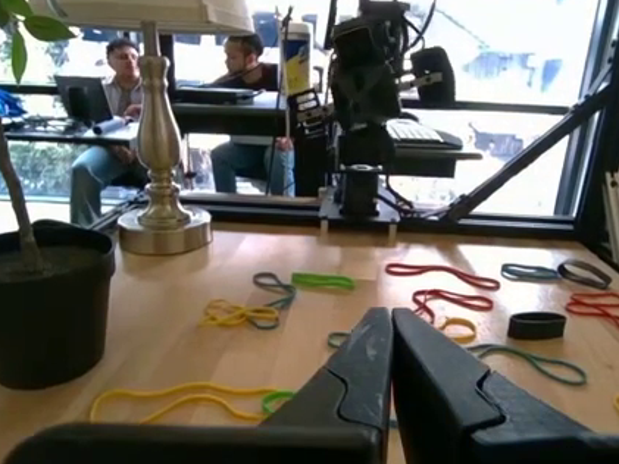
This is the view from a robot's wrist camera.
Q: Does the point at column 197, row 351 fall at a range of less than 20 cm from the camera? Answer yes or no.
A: No.
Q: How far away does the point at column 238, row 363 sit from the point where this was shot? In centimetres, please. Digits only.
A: 40.9
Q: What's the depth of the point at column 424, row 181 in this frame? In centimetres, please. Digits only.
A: 112.3
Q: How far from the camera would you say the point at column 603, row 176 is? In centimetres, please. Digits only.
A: 68.8
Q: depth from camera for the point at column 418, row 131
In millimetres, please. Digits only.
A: 1195
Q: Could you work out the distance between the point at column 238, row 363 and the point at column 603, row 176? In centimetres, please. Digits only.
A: 60.4
